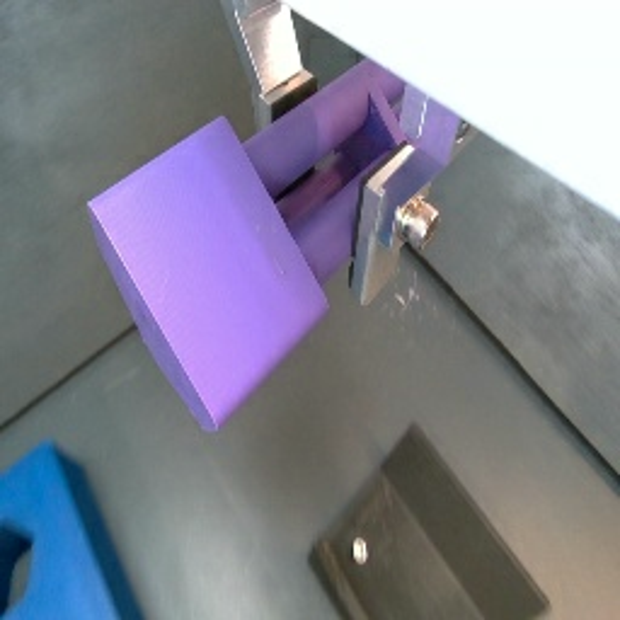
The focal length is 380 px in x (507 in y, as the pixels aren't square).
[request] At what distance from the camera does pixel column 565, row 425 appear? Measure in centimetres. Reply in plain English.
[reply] Pixel column 565, row 425 lies at roughly 33.0 centimetres from the camera.
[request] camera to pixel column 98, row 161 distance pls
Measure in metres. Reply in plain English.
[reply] Measured from the camera, pixel column 98, row 161 is 0.307 metres away.
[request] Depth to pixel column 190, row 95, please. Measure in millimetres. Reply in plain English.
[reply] Pixel column 190, row 95 lies at roughly 335 millimetres from the camera.
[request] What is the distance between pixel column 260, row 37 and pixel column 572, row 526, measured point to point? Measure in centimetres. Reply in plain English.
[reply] The distance of pixel column 260, row 37 from pixel column 572, row 526 is about 34.6 centimetres.
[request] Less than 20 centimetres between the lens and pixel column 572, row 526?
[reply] no
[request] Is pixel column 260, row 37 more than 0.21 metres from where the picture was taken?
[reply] no
